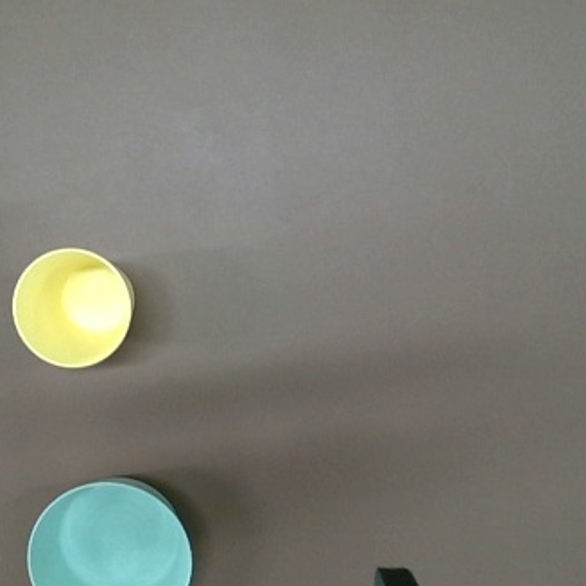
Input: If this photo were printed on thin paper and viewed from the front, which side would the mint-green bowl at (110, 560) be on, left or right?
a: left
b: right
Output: a: left
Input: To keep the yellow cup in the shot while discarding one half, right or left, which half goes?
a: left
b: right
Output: b: right
